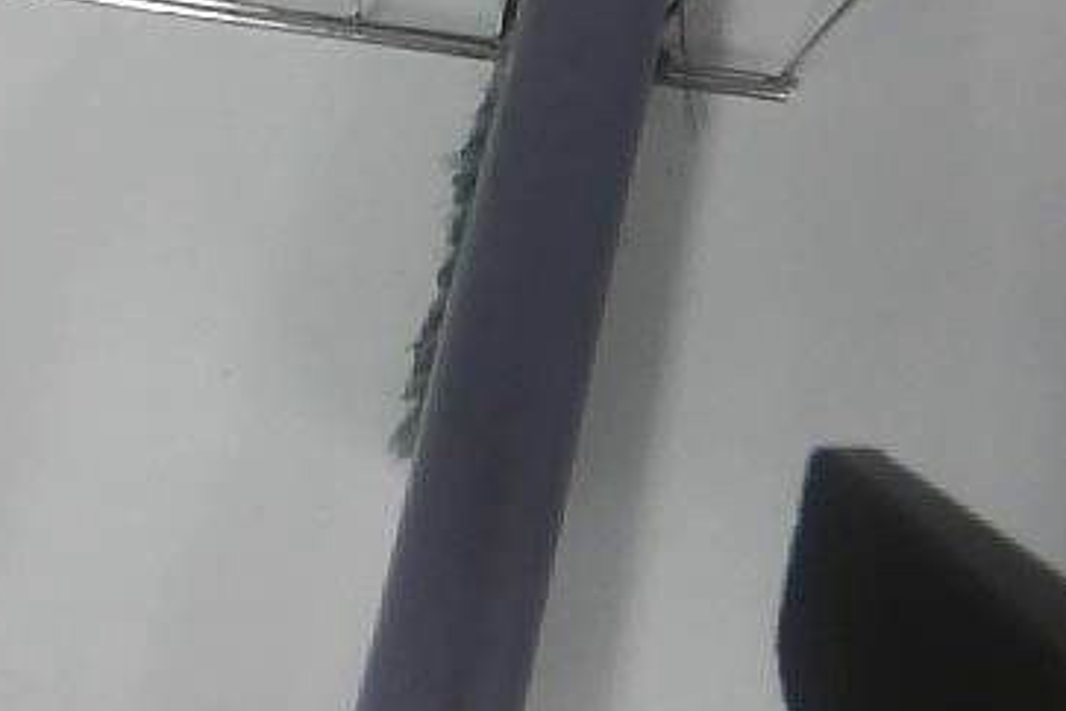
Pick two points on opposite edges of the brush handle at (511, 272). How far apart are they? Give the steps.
Physical size ≈ 2.8 cm
Edge pixels: (460, 261), (604, 294)
Apparent size = √((604 - 460)² + (294 - 261)²) = 148 px
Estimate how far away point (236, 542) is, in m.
0.375
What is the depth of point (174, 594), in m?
0.373
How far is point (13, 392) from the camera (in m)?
0.383
